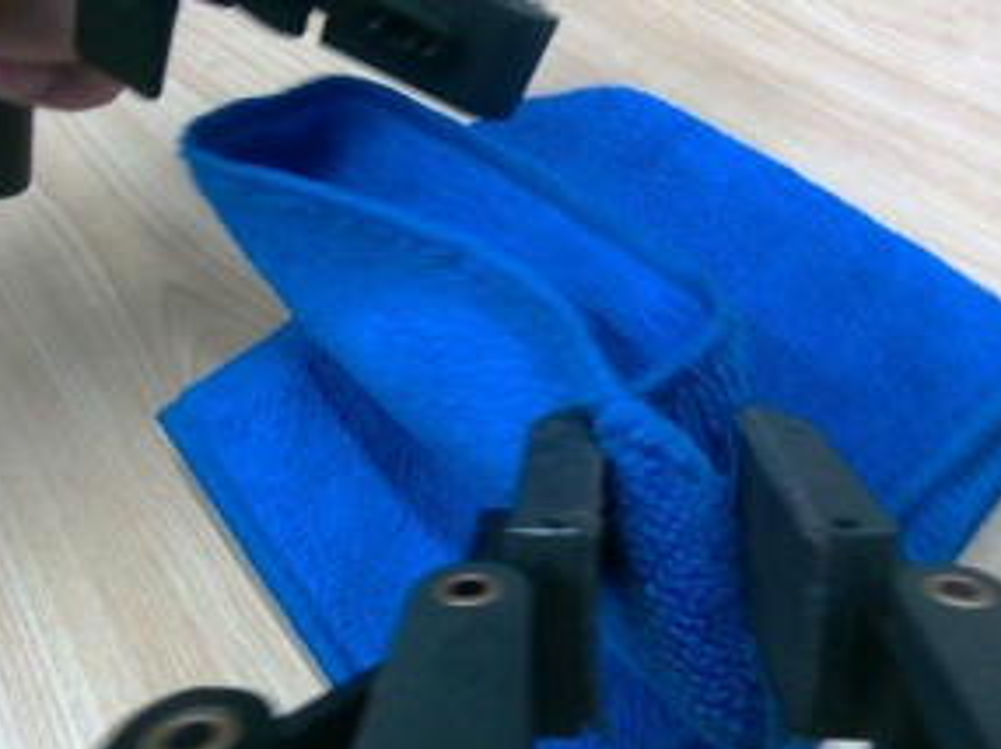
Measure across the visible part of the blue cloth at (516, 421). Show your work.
Physical size ≈ 14.2 cm
Opposite edges: (332, 676), (722, 138)
Apparent size = √((722 - 332)² + (676 - 138)²) = 664 px
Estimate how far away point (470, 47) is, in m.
0.144
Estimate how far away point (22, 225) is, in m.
0.259
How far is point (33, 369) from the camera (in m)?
0.215
